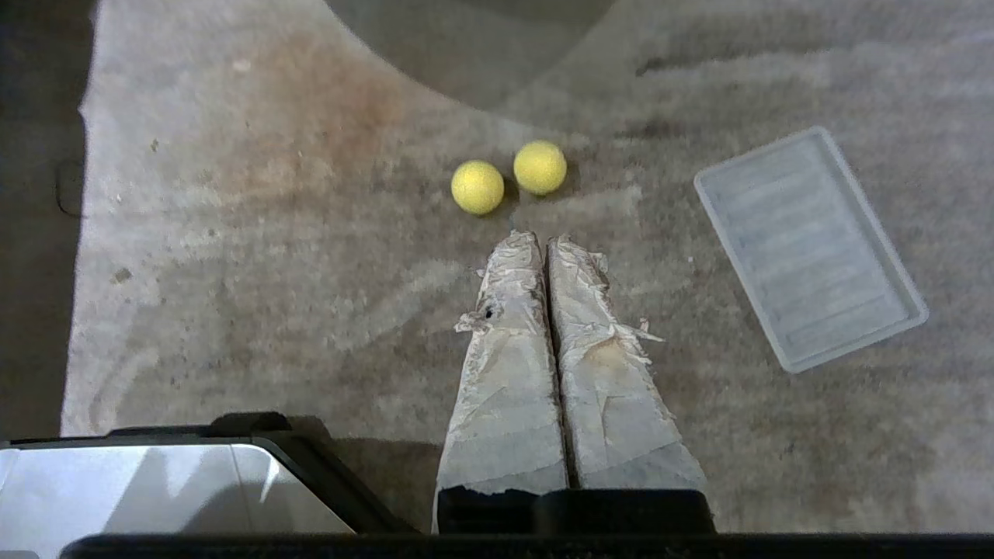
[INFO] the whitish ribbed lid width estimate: 18.7 cm.
